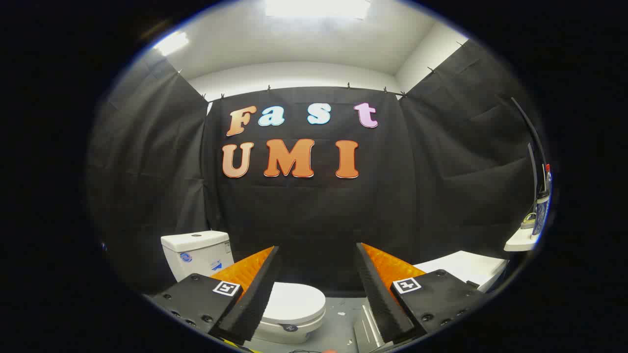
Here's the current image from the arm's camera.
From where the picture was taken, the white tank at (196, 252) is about 45 centimeters away.
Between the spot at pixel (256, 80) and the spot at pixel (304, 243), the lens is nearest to the spot at pixel (304, 243).
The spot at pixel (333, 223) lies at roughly 124 centimeters from the camera.
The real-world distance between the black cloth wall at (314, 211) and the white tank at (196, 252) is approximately 96 centimeters.
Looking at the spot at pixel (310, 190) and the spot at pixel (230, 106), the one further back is the spot at pixel (230, 106).
